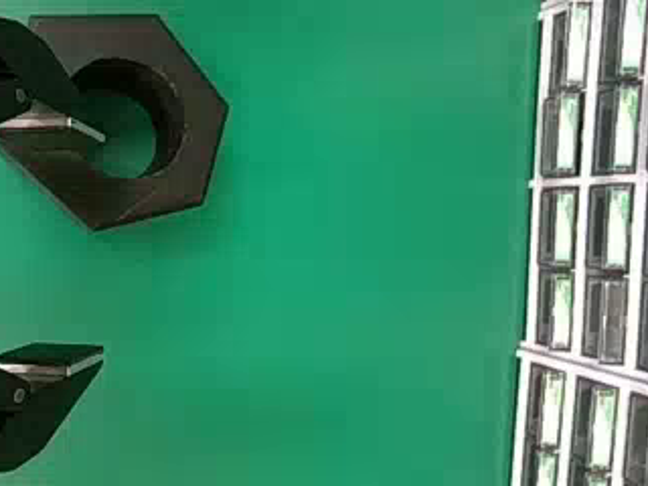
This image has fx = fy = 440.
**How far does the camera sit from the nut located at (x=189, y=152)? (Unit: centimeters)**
19.4 cm

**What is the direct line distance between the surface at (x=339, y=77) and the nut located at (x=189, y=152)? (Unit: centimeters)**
15.0 cm

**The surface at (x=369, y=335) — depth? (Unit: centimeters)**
33.6 cm

